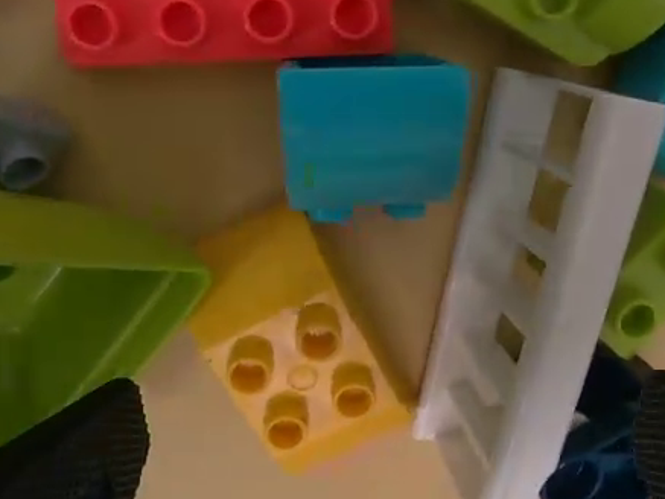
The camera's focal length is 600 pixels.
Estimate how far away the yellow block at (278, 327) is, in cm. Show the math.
Real span ≈ 5.8 cm
Endpoints: (223, 232), (349, 449)
Apparent span = √((349 - 223)² + (449 - 232)²) = 251 px
Depth = focal length · real span / apparent span = 600 · 5.8 / 251 = 13.9 cm
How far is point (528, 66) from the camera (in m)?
0.135
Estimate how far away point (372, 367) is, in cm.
13.3
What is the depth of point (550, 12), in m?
0.111
